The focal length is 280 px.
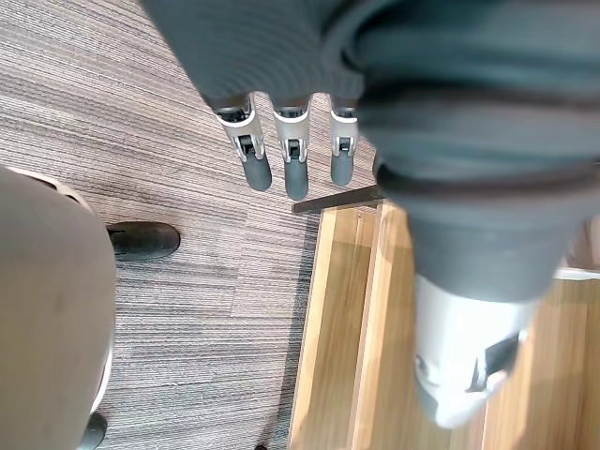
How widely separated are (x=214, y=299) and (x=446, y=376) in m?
0.541

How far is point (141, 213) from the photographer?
0.498m

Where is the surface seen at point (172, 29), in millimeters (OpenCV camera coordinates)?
(-30, -46, 63)

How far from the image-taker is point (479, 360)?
0.068 m

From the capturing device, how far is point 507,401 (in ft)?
0.805

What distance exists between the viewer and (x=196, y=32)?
0.209ft

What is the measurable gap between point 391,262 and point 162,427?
511mm

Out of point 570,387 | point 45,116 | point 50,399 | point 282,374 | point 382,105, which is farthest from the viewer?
point 282,374

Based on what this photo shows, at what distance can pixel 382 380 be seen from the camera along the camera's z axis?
38.6 cm

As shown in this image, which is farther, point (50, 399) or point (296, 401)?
point (296, 401)

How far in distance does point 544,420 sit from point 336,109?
0.357 meters

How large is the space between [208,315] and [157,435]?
225 millimetres

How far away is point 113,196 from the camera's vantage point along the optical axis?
18.91 inches

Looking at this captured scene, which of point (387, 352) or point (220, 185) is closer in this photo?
point (387, 352)

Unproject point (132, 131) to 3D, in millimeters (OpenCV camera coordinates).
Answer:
(-305, -177, 491)

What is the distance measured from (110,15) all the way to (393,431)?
2.555ft

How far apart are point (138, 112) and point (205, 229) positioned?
0.231m

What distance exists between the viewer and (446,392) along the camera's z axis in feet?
0.248

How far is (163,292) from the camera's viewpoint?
516mm

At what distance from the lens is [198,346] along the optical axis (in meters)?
0.545

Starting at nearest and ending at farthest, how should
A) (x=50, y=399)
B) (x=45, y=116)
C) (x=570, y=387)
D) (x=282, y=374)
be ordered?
(x=50, y=399) → (x=570, y=387) → (x=45, y=116) → (x=282, y=374)

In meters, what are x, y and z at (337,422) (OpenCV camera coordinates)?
(0.058, 0.372, 0.557)

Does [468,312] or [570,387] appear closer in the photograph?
[468,312]
